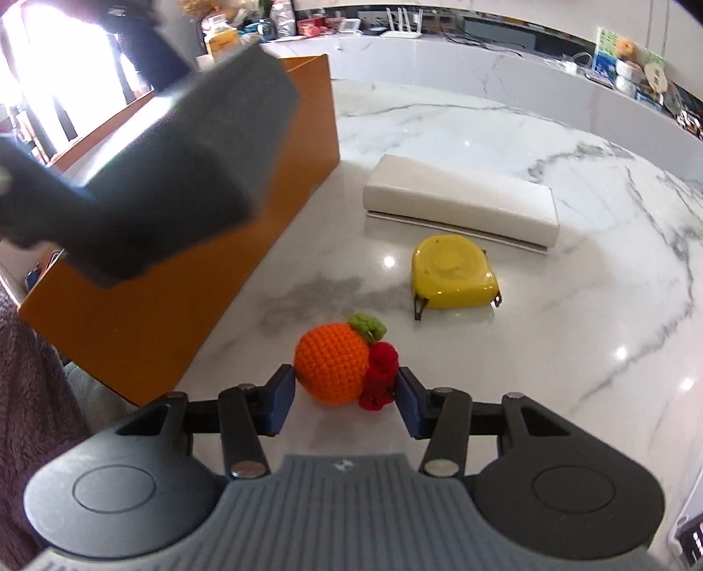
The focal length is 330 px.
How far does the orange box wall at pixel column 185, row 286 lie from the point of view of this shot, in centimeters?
17.8 centimeters.
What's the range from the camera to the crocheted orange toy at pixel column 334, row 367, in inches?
4.9 inches.
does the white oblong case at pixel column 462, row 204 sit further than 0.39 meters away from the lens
No.
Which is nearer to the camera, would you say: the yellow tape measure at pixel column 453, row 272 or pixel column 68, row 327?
Pixel column 68, row 327.
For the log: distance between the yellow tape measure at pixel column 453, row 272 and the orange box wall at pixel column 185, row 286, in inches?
6.4 inches.
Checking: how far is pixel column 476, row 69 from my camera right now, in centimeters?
122.1 centimeters.
